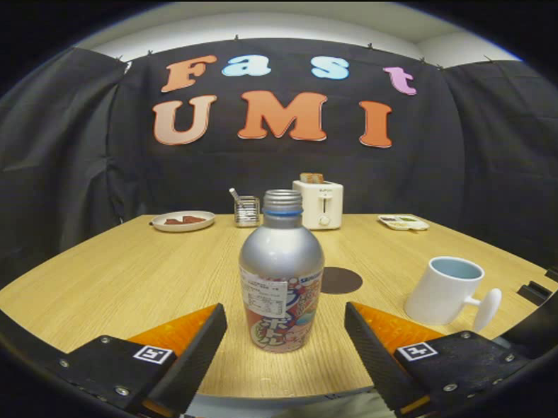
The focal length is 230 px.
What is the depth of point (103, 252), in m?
0.447
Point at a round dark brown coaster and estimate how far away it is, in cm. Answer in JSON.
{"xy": [342, 281], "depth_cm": 33.1}
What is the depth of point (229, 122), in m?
0.811
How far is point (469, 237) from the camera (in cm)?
51.6
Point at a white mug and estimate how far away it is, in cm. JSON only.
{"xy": [436, 290], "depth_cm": 19.1}
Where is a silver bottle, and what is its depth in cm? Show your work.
Location: (282, 256)
Endpoints: (240, 270), (323, 270)
Apparent size = 323 - 240 = 83 px
Physical size ≈ 5.9 cm
Depth = focal length · physical size / apparent size = 230 · 5.9 / 83 = 16.3 cm
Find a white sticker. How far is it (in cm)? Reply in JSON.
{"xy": [263, 291], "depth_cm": 15.7}
